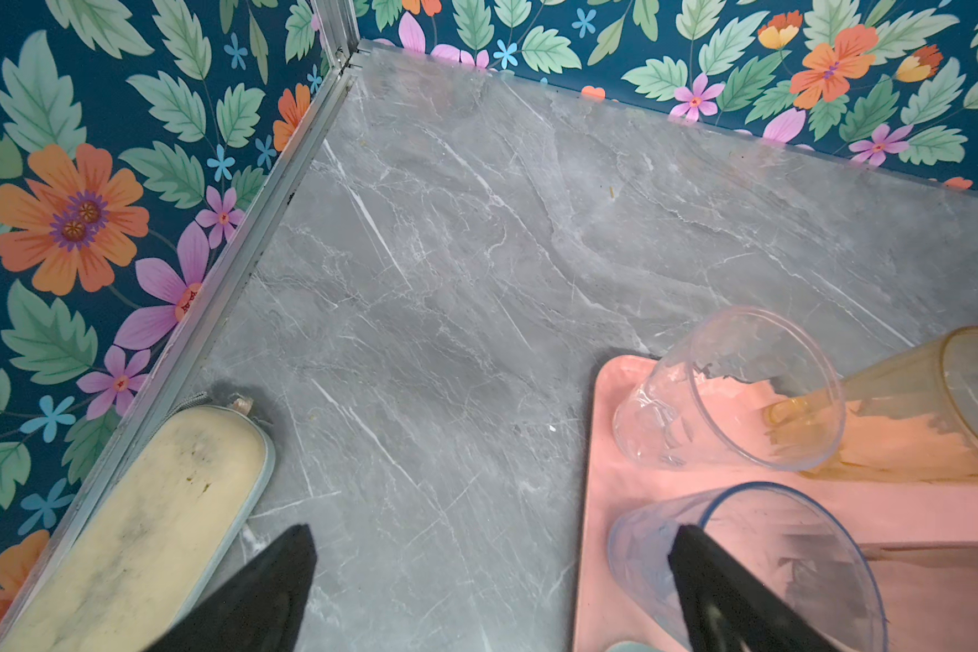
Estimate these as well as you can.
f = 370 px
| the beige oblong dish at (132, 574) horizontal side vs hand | left |
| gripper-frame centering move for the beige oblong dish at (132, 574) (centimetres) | left by 21.4, then down by 12.7 |
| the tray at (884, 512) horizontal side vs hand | right |
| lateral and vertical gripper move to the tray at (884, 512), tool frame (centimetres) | right by 32.7, then down by 18.1 |
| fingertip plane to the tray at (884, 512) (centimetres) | 15.4 |
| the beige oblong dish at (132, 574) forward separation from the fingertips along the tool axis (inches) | 2.8 |
